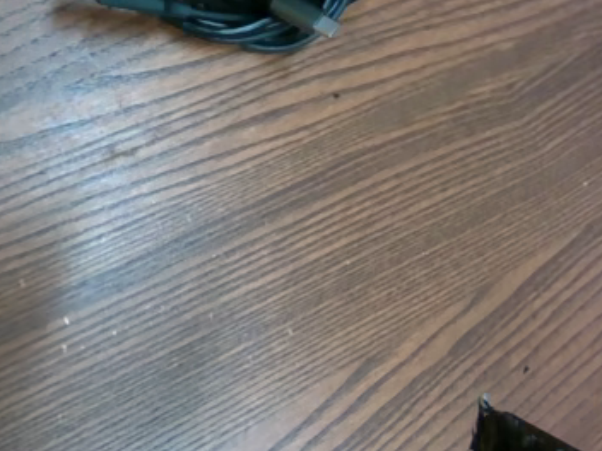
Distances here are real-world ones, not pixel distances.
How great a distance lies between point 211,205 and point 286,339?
69mm

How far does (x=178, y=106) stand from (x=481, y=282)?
179mm

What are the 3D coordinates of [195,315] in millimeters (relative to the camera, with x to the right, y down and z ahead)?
(-45, 38, 232)

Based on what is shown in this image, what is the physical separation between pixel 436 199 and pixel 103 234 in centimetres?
16.5

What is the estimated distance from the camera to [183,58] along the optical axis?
9.13 inches

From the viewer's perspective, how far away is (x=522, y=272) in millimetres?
317

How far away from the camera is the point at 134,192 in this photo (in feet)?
0.725

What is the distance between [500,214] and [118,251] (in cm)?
19.9

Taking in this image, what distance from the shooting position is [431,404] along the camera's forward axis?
288mm

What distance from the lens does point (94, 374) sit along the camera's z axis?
0.212 metres

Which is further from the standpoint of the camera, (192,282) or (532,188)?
(532,188)

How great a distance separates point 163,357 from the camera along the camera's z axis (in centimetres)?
22.5

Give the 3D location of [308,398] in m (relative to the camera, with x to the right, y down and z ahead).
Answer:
(0.003, 0.080, 0.256)

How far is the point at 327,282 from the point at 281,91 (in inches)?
3.53

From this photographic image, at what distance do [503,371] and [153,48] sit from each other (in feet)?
0.786

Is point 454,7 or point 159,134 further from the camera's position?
point 454,7

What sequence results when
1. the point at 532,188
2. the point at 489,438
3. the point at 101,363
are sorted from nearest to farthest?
1. the point at 489,438
2. the point at 101,363
3. the point at 532,188

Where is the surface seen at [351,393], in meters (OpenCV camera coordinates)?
(0.023, 0.079, 0.267)

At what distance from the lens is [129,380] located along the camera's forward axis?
0.219 meters

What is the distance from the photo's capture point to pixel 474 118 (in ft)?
0.994

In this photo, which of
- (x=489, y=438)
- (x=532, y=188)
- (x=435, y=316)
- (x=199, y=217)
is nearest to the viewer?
(x=489, y=438)

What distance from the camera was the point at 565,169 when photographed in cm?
33.2

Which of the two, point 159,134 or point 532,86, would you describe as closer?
point 159,134
